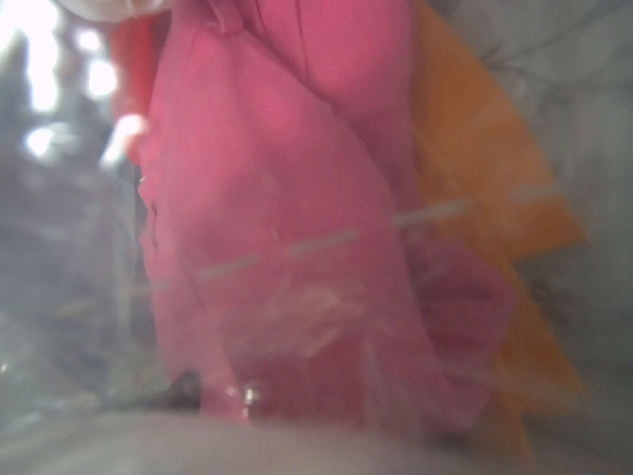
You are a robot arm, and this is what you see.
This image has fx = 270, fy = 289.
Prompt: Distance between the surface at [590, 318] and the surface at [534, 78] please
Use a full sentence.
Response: From the surface at [590, 318] to the surface at [534, 78] it is 6.4 centimetres.

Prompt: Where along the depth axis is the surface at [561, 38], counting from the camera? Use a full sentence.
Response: The camera is separated from the surface at [561, 38] by 8.1 centimetres.

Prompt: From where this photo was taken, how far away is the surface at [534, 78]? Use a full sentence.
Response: The scene depth at the surface at [534, 78] is 8.3 centimetres.

